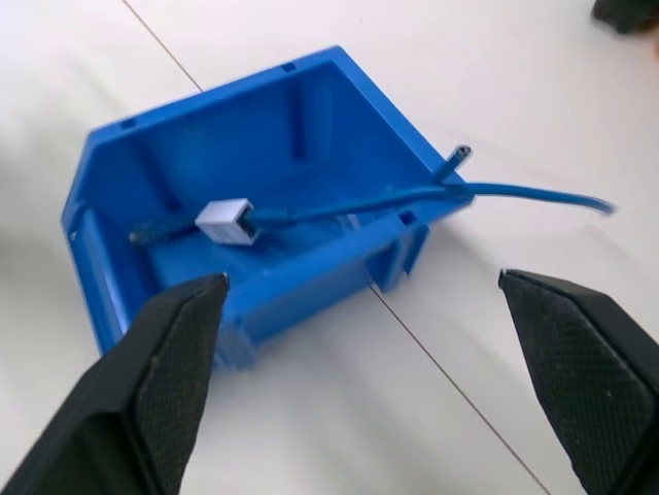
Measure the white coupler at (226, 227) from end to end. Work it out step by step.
Physical size ≈ 2.8 cm
Endpoints: (226, 199), (226, 243)
Size in the image = 243 − 199 = 44 px
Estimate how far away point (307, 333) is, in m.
0.230
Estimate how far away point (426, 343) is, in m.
0.229
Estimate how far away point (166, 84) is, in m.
0.363
